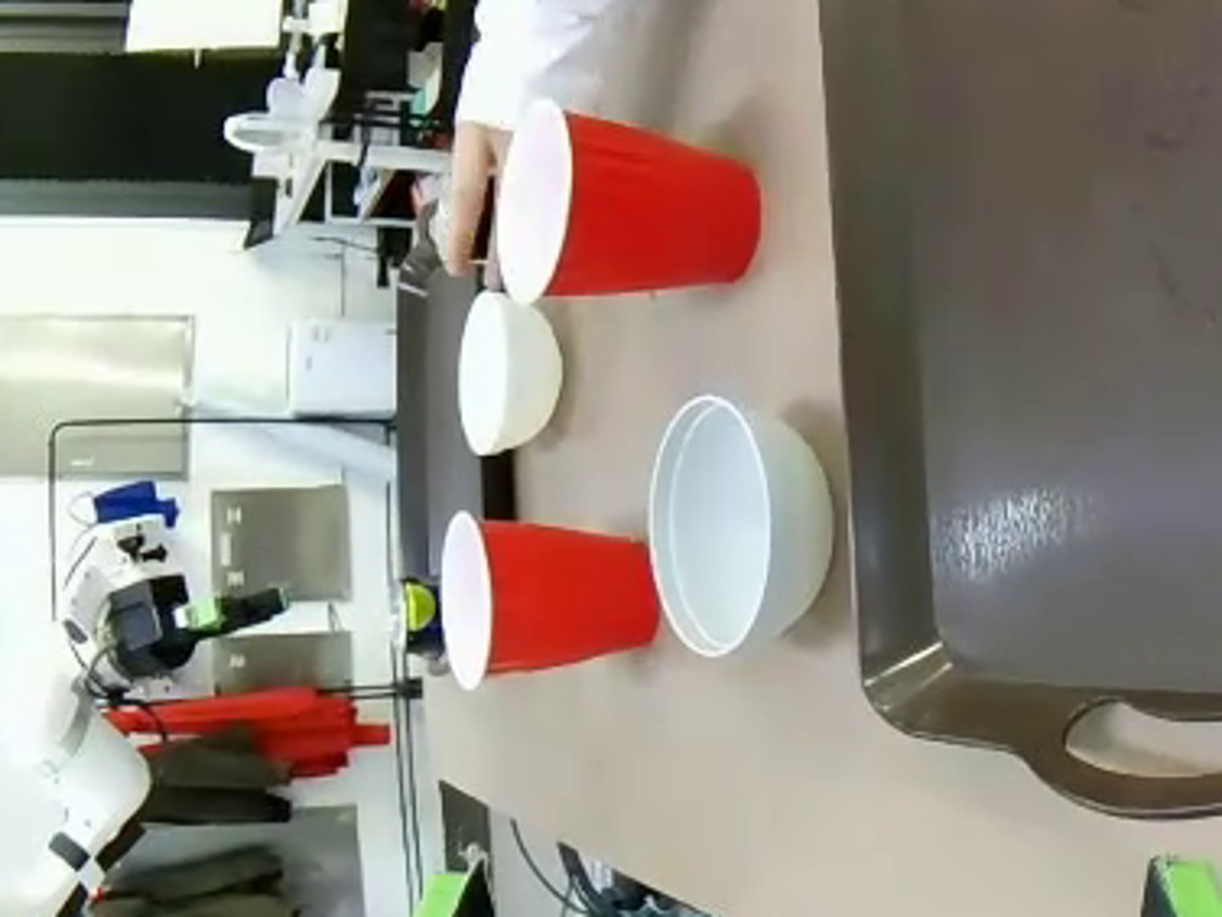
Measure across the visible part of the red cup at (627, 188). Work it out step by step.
Physical size ≈ 7.6 cm
Edges: (627, 128), (627, 291)
Size in pixels = 291 - 128 = 163 px
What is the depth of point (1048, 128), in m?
0.380
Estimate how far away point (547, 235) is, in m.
0.514
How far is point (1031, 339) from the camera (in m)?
0.394
